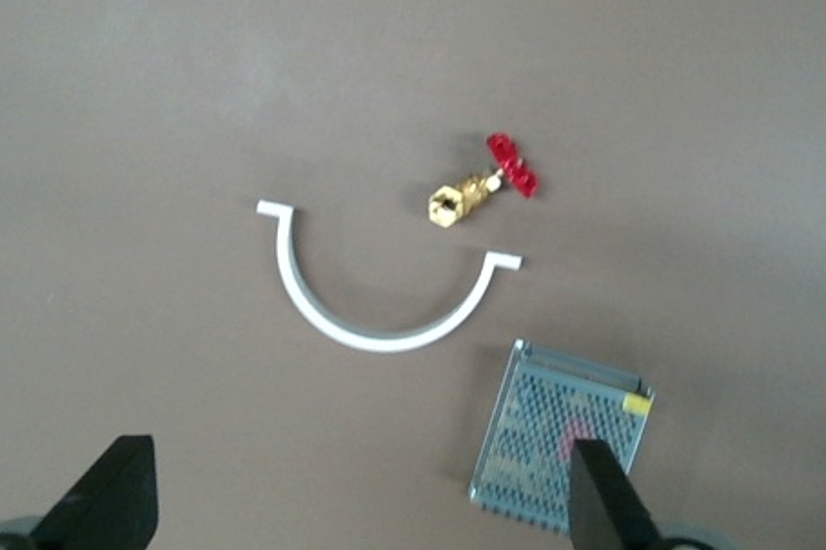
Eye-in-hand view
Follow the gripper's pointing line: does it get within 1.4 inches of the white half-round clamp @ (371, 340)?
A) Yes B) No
B)
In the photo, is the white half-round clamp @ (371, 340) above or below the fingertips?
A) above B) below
A)
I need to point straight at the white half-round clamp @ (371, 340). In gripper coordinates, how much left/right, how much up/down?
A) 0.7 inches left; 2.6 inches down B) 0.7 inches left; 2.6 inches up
A)
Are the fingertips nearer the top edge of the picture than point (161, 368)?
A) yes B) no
B)
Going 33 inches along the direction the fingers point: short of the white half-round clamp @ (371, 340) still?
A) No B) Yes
A)
